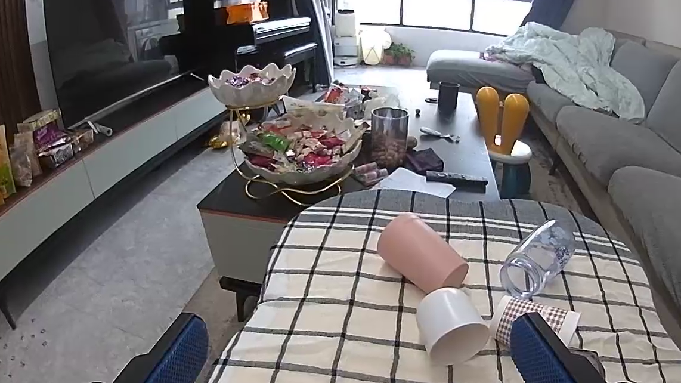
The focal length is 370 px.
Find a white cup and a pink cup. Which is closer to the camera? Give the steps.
White cup: at (454, 333), depth: about 33.1 cm
Pink cup: at (408, 244), depth: about 44.8 cm
Compare the depths: 33.1 < 44.8
Closer to the camera: white cup
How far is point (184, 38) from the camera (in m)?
2.12
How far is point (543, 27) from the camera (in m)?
2.40
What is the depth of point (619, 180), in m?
1.02
